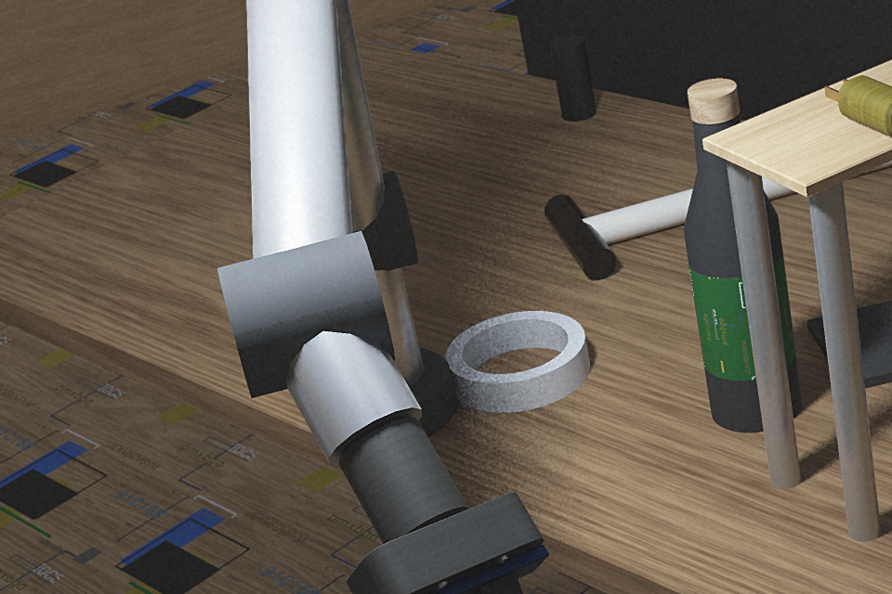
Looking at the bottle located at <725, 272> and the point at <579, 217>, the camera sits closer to the bottle located at <725, 272>.
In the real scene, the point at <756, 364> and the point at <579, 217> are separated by 1.3 ft, point to point.
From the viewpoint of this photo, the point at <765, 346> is 4.0 ft away.
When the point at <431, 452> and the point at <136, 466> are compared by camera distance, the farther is the point at <136, 466>.
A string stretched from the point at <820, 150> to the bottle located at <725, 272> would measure 0.6 ft.
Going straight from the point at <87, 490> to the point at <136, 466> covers 0.3 ft.
